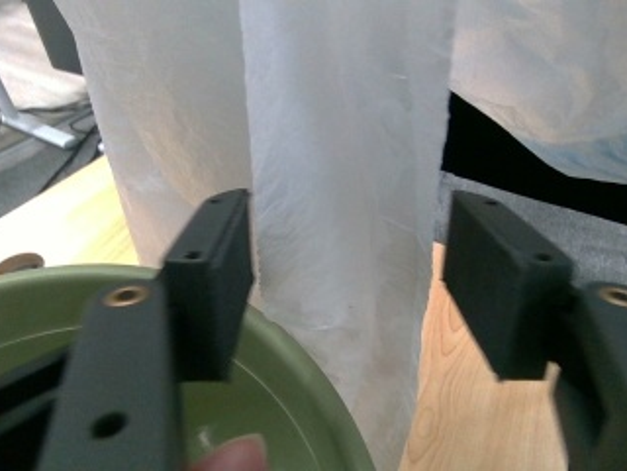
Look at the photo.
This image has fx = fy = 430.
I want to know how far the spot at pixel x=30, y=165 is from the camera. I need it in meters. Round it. 1.6
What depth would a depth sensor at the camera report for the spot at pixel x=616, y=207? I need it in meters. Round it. 1.2
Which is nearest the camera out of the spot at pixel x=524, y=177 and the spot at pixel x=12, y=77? spot at pixel x=524, y=177
